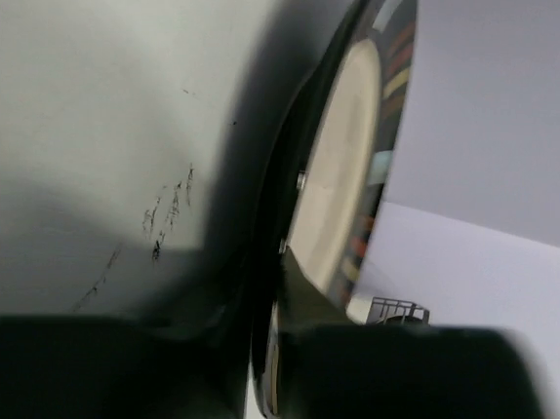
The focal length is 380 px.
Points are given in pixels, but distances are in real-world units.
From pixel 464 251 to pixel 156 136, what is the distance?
0.940 metres

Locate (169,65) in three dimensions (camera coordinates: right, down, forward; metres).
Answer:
(-0.022, -0.029, 0.077)

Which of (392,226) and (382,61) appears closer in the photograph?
(382,61)

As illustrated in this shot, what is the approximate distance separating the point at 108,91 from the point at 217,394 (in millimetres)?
53

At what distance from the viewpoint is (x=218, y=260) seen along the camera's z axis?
0.125 meters

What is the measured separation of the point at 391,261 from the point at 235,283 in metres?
0.882

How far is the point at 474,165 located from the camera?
576 mm

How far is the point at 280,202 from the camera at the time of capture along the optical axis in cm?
10.9

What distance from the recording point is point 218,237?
0.120 m

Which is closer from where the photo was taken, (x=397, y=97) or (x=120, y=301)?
(x=120, y=301)

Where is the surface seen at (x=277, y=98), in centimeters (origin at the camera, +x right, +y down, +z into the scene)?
(-0.1, -3.9, 13.4)

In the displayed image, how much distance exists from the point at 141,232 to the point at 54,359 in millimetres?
54

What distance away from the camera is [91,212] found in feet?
0.222

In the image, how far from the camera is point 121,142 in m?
0.070

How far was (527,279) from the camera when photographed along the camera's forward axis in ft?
2.791

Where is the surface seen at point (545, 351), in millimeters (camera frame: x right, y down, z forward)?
(577, 308, 822)

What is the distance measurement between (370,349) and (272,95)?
11.1cm

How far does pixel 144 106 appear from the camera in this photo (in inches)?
2.87

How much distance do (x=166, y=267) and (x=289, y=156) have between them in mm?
46

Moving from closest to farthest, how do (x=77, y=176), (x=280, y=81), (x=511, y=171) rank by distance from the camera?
(x=77, y=176) → (x=280, y=81) → (x=511, y=171)

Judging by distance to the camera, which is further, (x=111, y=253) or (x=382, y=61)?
(x=382, y=61)

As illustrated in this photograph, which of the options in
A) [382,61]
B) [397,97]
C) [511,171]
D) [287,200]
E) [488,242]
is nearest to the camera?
[287,200]

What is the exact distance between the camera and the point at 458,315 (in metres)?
0.876
